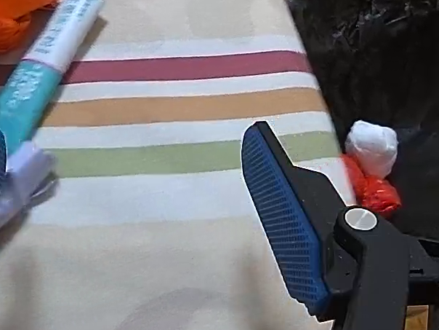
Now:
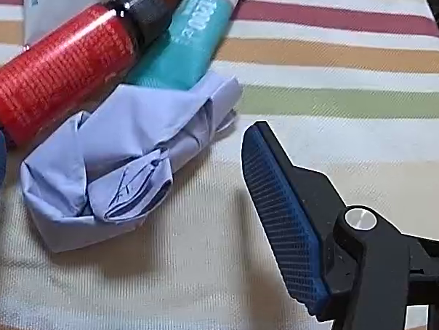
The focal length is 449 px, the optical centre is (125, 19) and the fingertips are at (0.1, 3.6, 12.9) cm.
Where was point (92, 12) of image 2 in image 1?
out of view
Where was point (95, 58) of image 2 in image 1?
out of view
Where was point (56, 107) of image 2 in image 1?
out of view
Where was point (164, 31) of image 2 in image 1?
out of view
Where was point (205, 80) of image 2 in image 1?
[19, 151]
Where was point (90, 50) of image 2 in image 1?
out of view
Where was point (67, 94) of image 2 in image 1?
out of view
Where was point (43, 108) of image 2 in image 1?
out of view
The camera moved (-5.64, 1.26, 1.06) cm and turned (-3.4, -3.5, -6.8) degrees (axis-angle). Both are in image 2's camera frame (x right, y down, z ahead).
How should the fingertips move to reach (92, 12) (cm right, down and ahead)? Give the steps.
Same point in image 1: out of view, so can't triangulate
Estimated depth ≈ 14.1 cm
Right of the camera = (x - centre x) × depth / focal length = (92 - 125) × 14.1 / 449 = -1.0 cm
Down from the camera = (y - centre y) × depth / focal length = (12 - 19) × 14.1 / 449 = -0.2 cm
Offset = (right, down, depth) - fingertips = (-1.0, -0.2, 14.1) - (0.1, 3.6, 12.9) = (-1.1, -3.8, 1.2) cm
Between the fingers? no
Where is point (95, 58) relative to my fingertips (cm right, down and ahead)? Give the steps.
Same point in image 1: out of view, so can't triangulate
Estimated depth ≈ 13.4 cm
Right of the camera = (x - centre x) × depth / focal length = (95 - 125) × 13.4 / 449 = -0.9 cm
Down from the camera = (y - centre y) × depth / focal length = (58 - 19) × 13.4 / 449 = 1.2 cm
Offset = (right, down, depth) - fingertips = (-0.9, 1.2, 13.4) - (0.1, 3.6, 12.9) = (-1.0, -2.4, 0.5) cm
Between the fingers? no
